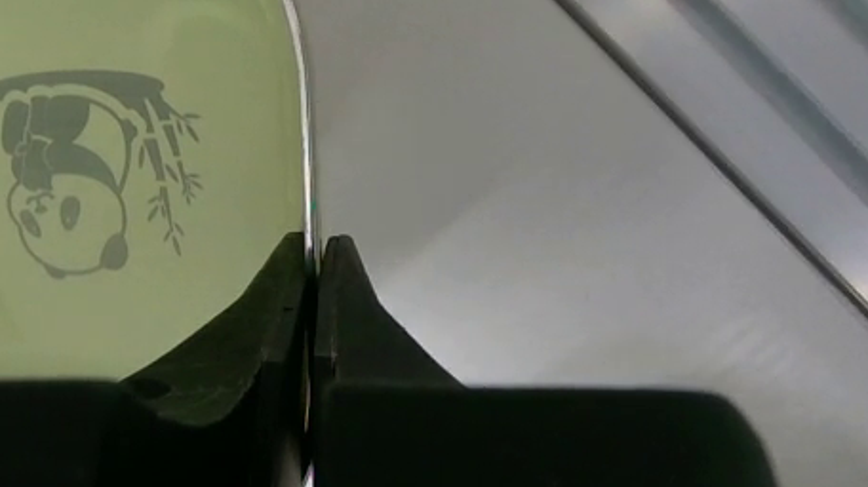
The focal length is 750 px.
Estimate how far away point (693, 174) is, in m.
0.20
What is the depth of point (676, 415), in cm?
3.2
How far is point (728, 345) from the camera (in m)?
0.21
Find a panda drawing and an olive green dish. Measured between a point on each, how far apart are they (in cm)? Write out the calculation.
Panda drawing: at (78, 130), depth ≈ 18.0 cm
Olive green dish: at (16, 73), depth ≈ 18.1 cm
Gap across the image ≈ 2.1 cm
Depth gap = 18.1 - 18.0 = 0.1 cm
Total distance = √(gap across the image² + depth gap²) = √(2.1² + 0.1²) = 2.1 cm
